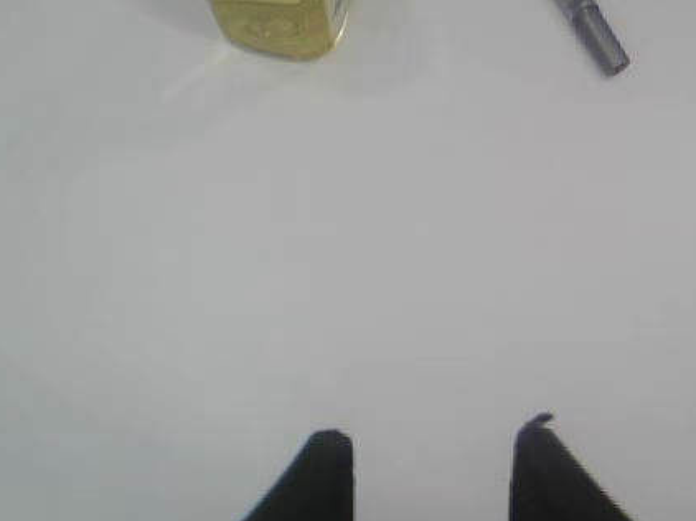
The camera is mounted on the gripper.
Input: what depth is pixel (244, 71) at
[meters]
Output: 0.395m.
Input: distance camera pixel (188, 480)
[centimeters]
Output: 35.0cm.
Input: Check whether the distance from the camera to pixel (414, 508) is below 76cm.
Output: Yes.
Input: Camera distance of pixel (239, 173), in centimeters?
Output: 38.3cm.
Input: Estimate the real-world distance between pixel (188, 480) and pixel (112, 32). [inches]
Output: 8.4in.
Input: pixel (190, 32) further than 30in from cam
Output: No.
